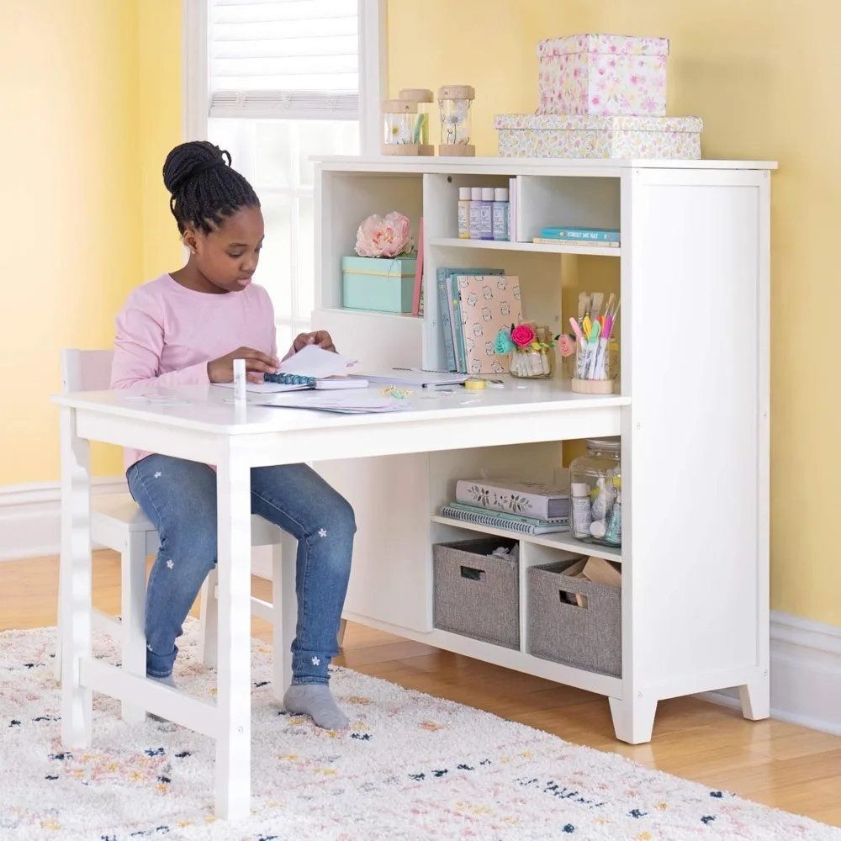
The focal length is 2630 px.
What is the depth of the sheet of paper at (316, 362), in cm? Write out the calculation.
Opposite edges: (281, 361), (347, 373)
Physical span ≈ 12.4 cm
Span in the image = √((347 - 281)² + (373 - 361)²) = 67 px
Distance from the camera = focal length · physical span / span in the image = 2630 · 12.4 / 67 = 486.7 cm
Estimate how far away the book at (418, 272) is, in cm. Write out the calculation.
Opposite edges: (421, 217), (417, 315)
Physical span ≈ 20.8 cm
Span in the image = √((421 - 417)² + (315 - 217)²) = 98 px
Distance from the camera = focal length · physical span / span in the image = 2630 · 20.8 / 98 = 558.2 cm
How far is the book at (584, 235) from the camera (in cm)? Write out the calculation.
Opposite edges: (539, 232), (619, 236)
Physical span ≈ 14.6 cm
Span in the image = √((619 - 539)² + (236 - 232)²) = 80 px
Distance from the camera = focal length · physical span / span in the image = 2630 · 14.6 / 80 = 480.0 cm
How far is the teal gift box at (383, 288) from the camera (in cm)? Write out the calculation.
Opposite edges: (342, 284), (414, 284)
Physical span ≈ 15.9 cm
Span in the image = 414 - 342 = 72 px
Distance from the camera = focal length · physical span / span in the image = 2630 · 15.9 / 72 = 580.8 cm
